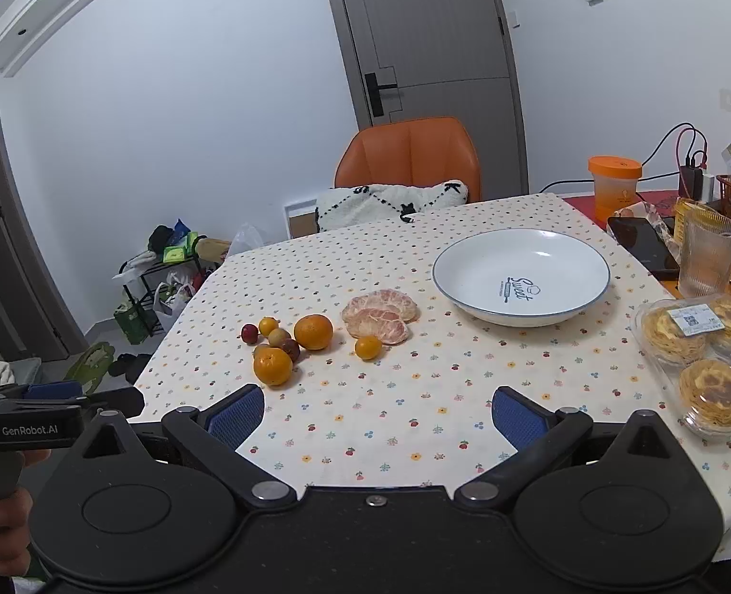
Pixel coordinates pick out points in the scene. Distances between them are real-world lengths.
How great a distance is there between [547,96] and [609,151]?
500 millimetres

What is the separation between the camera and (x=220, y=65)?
149.8cm

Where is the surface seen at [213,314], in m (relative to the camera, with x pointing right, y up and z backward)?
(-0.237, -0.026, -0.521)

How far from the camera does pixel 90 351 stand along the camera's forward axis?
83.65 inches

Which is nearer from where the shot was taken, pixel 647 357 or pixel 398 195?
pixel 647 357

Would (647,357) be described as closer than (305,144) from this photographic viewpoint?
Yes

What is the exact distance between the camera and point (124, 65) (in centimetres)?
140.8

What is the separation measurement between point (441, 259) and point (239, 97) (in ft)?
5.667

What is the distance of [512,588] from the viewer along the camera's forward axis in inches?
1.28

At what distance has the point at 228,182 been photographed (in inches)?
72.22

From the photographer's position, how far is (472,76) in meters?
1.542

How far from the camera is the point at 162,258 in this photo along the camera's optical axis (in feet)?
6.122

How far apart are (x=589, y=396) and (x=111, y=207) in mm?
2545

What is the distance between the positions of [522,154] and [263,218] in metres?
1.510

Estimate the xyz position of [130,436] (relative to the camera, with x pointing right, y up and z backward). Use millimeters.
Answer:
(-55, -32, -65)

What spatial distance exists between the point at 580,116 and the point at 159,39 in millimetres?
2166

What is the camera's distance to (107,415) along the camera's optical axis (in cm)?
7.3

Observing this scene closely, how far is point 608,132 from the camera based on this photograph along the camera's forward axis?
951 mm

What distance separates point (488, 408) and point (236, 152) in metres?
1.905

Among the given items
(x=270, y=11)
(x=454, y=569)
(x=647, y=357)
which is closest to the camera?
(x=454, y=569)

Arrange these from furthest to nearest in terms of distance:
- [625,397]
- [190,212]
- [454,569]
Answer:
[190,212]
[625,397]
[454,569]

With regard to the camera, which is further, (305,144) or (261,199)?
(261,199)

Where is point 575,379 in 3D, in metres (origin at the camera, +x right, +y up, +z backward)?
(0.183, -0.071, -0.268)
